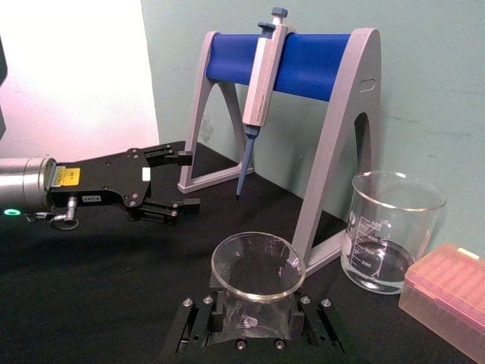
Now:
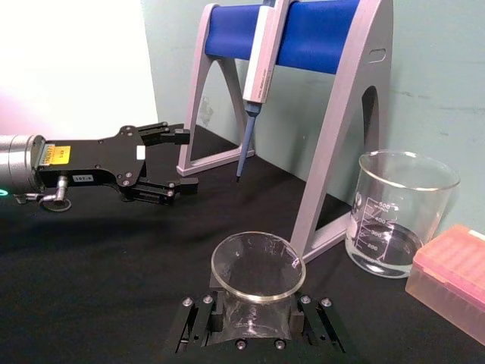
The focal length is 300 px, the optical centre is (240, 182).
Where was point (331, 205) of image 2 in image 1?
[327, 223]
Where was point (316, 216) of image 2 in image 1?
[313, 232]
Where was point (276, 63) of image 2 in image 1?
[274, 89]
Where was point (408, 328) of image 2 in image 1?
[401, 343]
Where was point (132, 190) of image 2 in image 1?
[138, 210]
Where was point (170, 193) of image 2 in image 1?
[173, 213]
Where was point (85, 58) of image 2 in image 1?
[89, 77]
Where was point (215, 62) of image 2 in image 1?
[216, 85]
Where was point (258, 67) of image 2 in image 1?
[256, 92]
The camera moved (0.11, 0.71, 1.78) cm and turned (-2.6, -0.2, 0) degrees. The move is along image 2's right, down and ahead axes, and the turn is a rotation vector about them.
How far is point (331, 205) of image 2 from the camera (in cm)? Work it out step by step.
In image 1: (327, 223)
Lens distortion: small
Without the rotation = (327, 223) rotated by (2.6, 0.2, 0) degrees = (328, 209)
Disparity in y = 209 − 205 = 4 px, too small to triangulate
Depth ≈ 45.7 cm
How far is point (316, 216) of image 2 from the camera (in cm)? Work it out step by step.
In image 1: (313, 232)
Lens distortion: small
Without the rotation = (313, 232) rotated by (2.6, 0.2, 0) degrees = (314, 218)
Disparity in x = 314 − 316 = -2 px, too small to triangulate
Depth ≈ 32.5 cm
